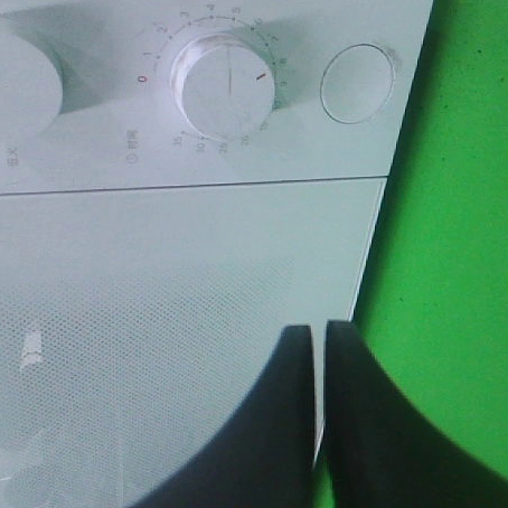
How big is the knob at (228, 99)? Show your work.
Actual size ≈ 3.8 cm
Edges: (199, 38), (246, 134)
Apparent size = sqrt((246 - 199)^2 + (134 - 38)^2) = 107 px
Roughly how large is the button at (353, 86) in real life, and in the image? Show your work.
Actual size ≈ 3.4 cm
Edges: (328, 112), (385, 55)
Apparent size = sqrt((385 - 328)^2 + (112 - 55)^2) = 81 px
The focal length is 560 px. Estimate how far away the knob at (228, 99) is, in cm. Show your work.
Distance = focal length * actual size / apparent size = 560 * 3.8 / 107 = 19.9 cm
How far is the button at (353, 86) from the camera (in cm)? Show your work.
Distance = focal length * actual size / apparent size = 560 * 3.4 / 81 = 23.5 cm
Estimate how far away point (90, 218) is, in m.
0.23
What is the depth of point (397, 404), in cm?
8.5
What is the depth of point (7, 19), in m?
0.18
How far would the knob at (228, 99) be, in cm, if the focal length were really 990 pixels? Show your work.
Distance = focal length * actual size / apparent size = 990 * 3.8 / 107 = 35.2 cm
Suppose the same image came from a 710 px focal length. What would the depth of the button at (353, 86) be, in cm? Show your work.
Distance = focal length * actual size / apparent size = 710 * 3.4 / 81 = 29.8 cm
